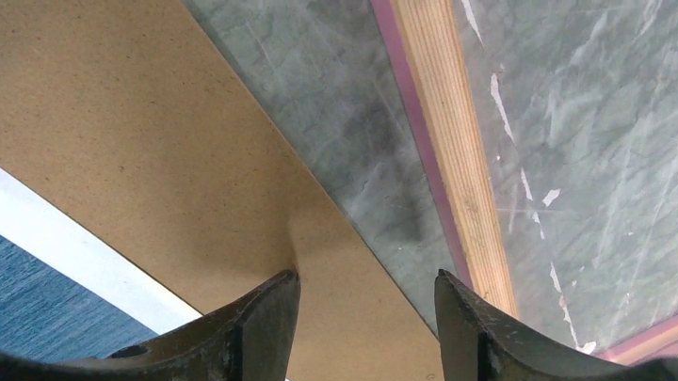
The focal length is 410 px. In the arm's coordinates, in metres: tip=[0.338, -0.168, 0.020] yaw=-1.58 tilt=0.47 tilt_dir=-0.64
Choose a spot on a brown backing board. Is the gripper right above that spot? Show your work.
Brown backing board: pixel (131, 131)
Where the gripper would land: (357, 259)
Error right in the image ~ -0.065 m
Error up in the image ~ 0.056 m
Image right, in the arm's axes = (cos(yaw), sin(yaw)) = (cos(-1.58), sin(-1.58)) = (-0.009, -1.000)
Image up, in the arm's axes = (-sin(yaw), cos(yaw)) = (1.000, -0.009)
Move = error right * image right + error up * image up = -0.065 * (-0.009, -1.000) + 0.056 * (1.000, -0.009) = (0.057, 0.064) m
Goal = tip + move = (0.338, -0.168) + (0.057, 0.064) = (0.395, -0.104) m
Length of the move = sqrt(0.057**2 + 0.064**2) = 0.086 m
Lined up (within 0.02 m)? 0.086 >= 0.02, so no
